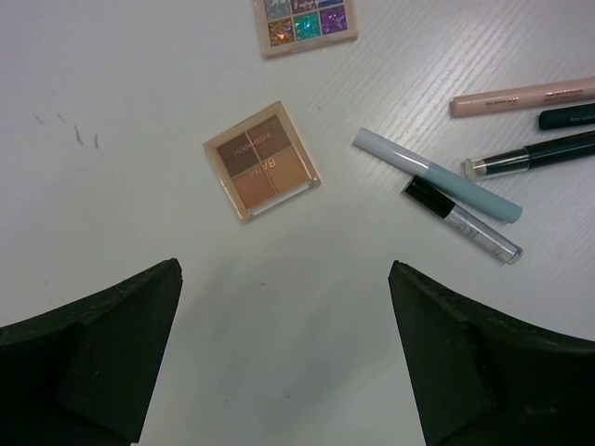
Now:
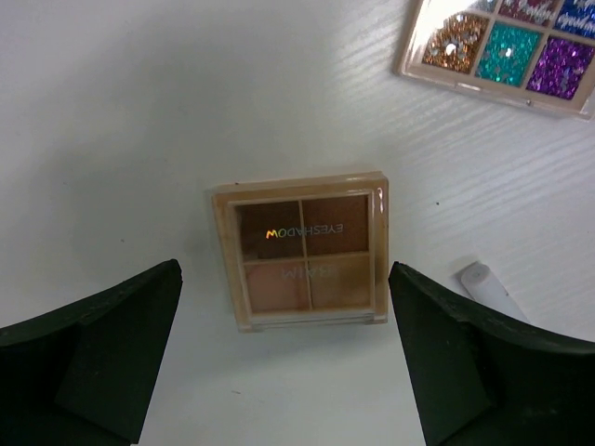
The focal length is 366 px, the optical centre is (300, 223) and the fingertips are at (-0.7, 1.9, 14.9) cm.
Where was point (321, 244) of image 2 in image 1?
[264, 150]
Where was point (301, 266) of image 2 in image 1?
[259, 166]
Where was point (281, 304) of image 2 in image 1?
[259, 197]
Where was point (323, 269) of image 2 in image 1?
[272, 164]
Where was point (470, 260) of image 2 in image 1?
[357, 130]
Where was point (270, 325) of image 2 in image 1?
[259, 213]
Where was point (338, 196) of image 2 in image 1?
[262, 121]
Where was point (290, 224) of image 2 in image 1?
[244, 144]
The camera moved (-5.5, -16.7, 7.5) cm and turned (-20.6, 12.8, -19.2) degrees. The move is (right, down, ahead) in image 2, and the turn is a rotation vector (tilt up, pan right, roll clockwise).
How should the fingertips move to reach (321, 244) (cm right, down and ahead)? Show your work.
Match in image 1: (264, 150)
Lens distortion: small
Corrected for the turn = (264, 150) rotated by (20.6, -12.8, 19.2) degrees = (223, -35)
Disparity in y = -35 - 244 = -279 px
Pixels from centre = -35 - 223 = -258 px
Depth = (focal length * move down - pixels from centre * move ahead) / disparity = (366 * (-16.7) - (-258) * 7.5) / (-279) = (-6112.2 - (-1935)) / (-279) = -4177.2 / (-279) = 15.0 cm
Right of the camera = (x - centre x) * depth / focal length = (321 - 300) * 15.0 / 366 = 0.9 cm
Down from the camera = (y - centre y) * depth / focal length = (244 - 223) * 15.0 / 366 = 0.9 cm
From the fingertips = (right, down, depth) - fingertips = (0.9, 0.9, 15.0) - (-0.7, 1.9, 14.9) = (1.6, -1.0, 0.1) cm
Between the fingers? maybe
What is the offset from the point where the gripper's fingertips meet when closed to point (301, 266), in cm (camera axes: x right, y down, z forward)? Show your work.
Match in image 1: (259, 166)
Lens distortion: small
Corrected for the turn = (259, 166) rotated by (20.6, -12.8, 19.2) degrees = (212, -17)
Disparity in y = -17 - 266 = -283 px
Pixels from centre = -17 - 223 = -240 px
Depth = (focal length * move down - pixels from centre * move ahead) / disparity = (366 * (-16.7) - (-240) * 7.5) / (-283) = (-6112.2 - (-1800)) / (-283) = -4312.2 / (-283) = 15.2 cm
Right of the camera = (x - centre x) * depth / focal length = (301 - 300) * 15.2 / 366 = 0.0 cm
Down from the camera = (y - centre y) * depth / focal length = (266 - 223) * 15.2 / 366 = 1.8 cm
From the fingertips = (right, down, depth) - fingertips = (0.0, 1.8, 15.2) - (-0.7, 1.9, 14.9) = (0.7, -0.1, 0.3) cm
Between the fingers? yes
